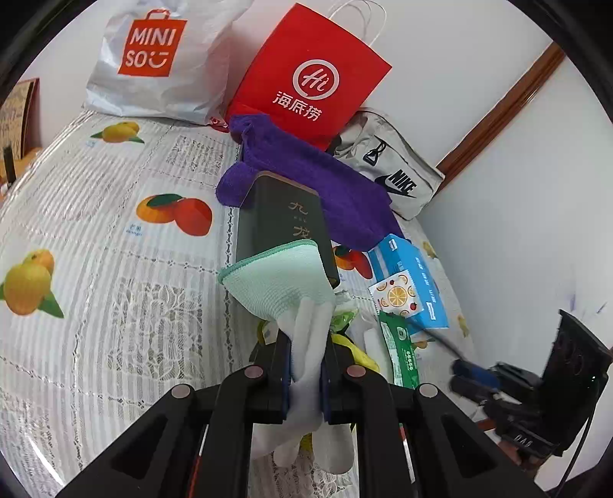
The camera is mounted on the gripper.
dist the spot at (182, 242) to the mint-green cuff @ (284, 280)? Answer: 14 centimeters
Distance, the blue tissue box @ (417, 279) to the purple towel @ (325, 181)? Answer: 25 centimeters
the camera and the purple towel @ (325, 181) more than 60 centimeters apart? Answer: no
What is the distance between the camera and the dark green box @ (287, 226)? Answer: 20 centimeters
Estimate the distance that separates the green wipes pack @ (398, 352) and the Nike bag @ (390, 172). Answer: 43 centimeters
